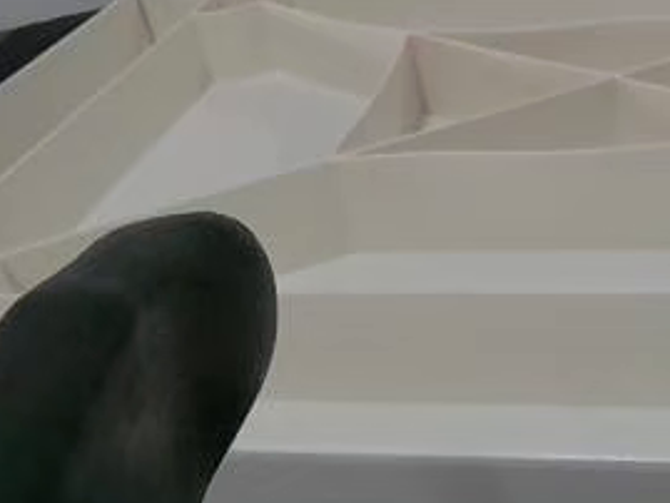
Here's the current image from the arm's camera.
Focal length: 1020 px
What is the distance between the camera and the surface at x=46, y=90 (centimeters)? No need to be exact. approx. 41cm
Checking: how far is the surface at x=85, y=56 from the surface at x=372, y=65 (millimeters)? approx. 123mm
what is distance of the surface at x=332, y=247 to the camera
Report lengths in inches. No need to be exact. approx. 12in
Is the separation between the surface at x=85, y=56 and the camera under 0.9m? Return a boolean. true
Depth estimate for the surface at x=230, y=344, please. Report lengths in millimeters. approx. 97mm
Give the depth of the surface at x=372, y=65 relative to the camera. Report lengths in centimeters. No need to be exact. approx. 40cm
